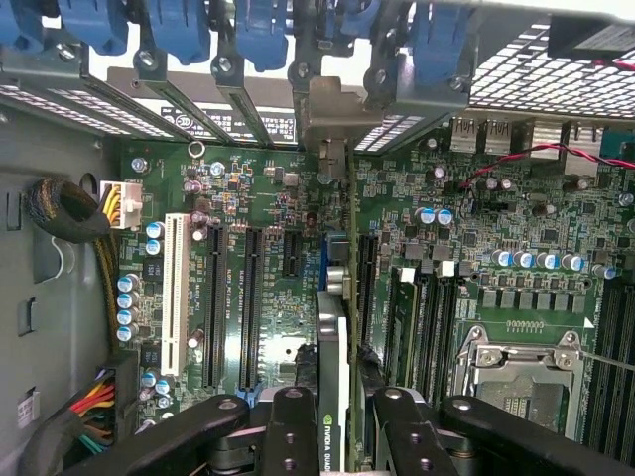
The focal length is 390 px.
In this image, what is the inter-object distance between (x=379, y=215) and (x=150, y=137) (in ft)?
0.415

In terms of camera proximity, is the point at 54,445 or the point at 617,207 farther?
the point at 617,207

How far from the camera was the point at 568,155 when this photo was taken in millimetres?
185

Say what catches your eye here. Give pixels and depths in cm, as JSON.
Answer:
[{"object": "gpu", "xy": [334, 337], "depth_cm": 15.2}, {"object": "motherboard", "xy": [248, 199], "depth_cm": 21.3}, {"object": "processor socket", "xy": [522, 383], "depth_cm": 22.5}]

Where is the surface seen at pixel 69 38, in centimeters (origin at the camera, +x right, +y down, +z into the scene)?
(-6.3, -5.2, 9.8)

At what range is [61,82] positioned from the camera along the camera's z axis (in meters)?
0.106

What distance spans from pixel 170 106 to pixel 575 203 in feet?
0.709

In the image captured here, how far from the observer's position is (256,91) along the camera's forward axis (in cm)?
11.4

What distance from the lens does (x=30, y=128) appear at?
15.0cm

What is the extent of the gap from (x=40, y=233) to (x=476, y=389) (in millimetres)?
234

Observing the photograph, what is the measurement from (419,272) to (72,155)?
0.578ft

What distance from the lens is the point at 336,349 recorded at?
0.152m

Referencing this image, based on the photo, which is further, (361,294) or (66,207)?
(361,294)

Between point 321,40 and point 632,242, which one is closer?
point 321,40

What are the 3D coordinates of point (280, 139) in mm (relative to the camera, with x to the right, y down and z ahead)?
(-18, -51, 192)

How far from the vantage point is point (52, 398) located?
17.5cm

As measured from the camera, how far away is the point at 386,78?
0.104 metres

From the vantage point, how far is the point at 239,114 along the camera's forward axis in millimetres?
138
